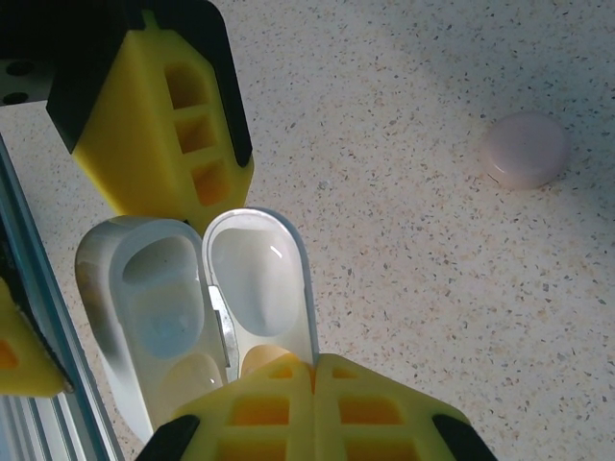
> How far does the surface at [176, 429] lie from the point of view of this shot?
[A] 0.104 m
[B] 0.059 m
[B] 0.059 m
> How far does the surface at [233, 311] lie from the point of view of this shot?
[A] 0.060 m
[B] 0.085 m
[B] 0.085 m
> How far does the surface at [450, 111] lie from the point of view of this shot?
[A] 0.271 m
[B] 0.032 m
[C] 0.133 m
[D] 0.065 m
[A] 0.271 m
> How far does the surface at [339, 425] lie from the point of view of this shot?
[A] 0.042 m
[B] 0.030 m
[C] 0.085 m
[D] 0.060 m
[D] 0.060 m
